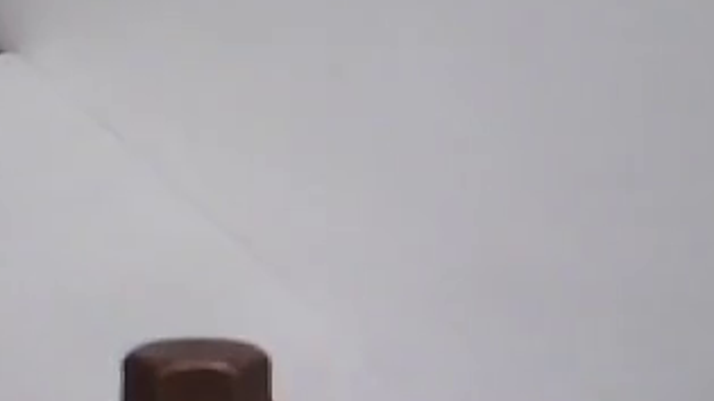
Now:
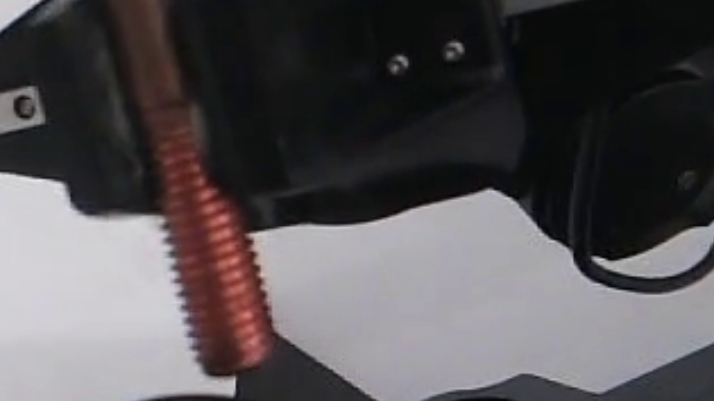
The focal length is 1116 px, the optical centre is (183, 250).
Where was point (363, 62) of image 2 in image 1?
moved
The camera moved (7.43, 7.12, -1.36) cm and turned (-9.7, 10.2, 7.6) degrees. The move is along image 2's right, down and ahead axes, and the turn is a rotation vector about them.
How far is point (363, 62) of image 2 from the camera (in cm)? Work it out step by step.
Same point in image 1: it moved, so can't triangulate
Depth by eye ~ 16.2 cm
